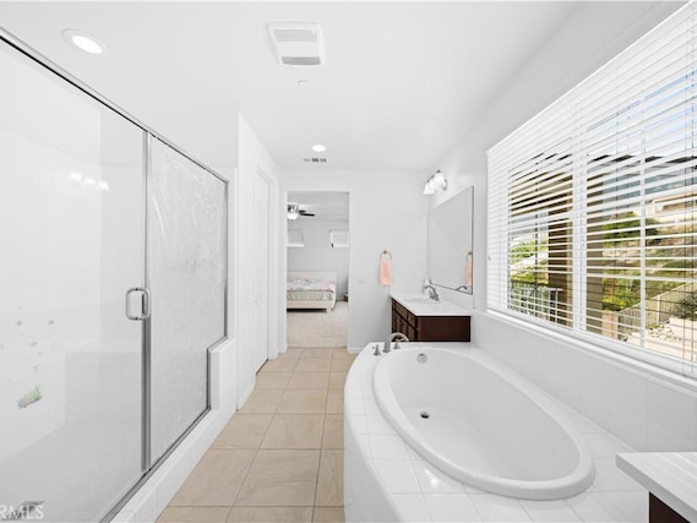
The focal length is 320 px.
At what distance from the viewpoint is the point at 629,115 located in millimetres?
1249

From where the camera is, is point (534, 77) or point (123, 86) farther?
point (123, 86)

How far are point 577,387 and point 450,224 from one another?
2.08m

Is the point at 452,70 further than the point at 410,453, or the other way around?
the point at 452,70

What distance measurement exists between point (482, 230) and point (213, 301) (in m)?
2.13

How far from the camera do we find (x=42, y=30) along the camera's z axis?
163 centimetres

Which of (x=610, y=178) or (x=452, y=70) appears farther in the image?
(x=452, y=70)

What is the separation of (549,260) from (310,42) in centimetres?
174

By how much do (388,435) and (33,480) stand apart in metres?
1.59

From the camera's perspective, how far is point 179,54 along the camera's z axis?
180 centimetres

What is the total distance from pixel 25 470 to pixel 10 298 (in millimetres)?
790

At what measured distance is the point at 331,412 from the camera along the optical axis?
8.28 ft

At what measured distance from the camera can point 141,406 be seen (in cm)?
157

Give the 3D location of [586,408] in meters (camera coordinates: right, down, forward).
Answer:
(1.02, 0.63, 1.38)

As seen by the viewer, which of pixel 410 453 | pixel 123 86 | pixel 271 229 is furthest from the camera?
pixel 271 229

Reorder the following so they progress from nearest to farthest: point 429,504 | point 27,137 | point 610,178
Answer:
point 429,504 → point 610,178 → point 27,137

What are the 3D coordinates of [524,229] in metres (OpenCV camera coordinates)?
(1.10, -0.20, 1.99)

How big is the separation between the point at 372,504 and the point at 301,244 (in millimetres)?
7639

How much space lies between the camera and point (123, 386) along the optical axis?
1.57 m

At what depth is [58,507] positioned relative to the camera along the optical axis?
4.43ft

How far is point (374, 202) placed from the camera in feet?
13.5

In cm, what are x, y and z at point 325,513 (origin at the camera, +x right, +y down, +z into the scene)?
(-11, 120, 151)

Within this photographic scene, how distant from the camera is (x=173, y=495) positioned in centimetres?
160
